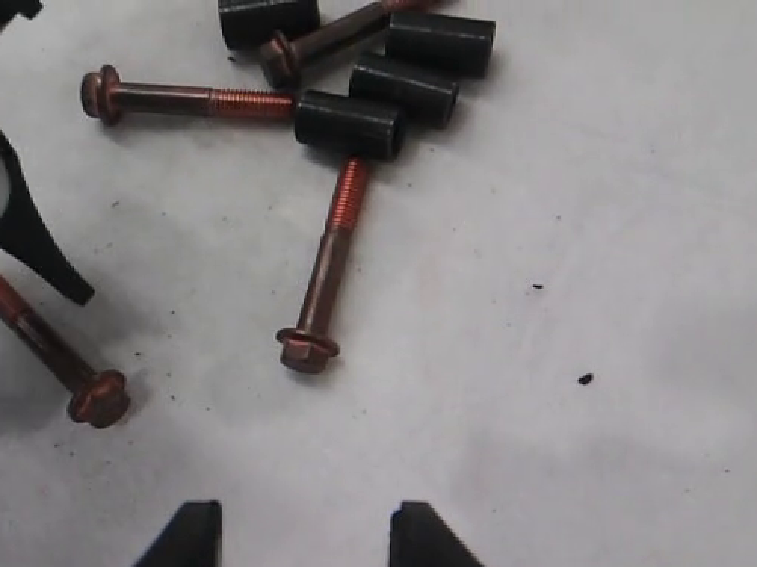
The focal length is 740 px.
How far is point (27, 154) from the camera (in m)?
0.266
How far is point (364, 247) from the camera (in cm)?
24.2
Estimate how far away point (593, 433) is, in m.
0.221
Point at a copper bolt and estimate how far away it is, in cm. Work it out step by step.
Pixel: (109, 99)
Opposite edges: (80, 95), (290, 95)
Size in the image = 290 - 80 = 210 px
Physical size: about 7.2 cm
Distance = focal length * physical size / size in the image = 740 * 7.2 / 210 = 25.4 cm
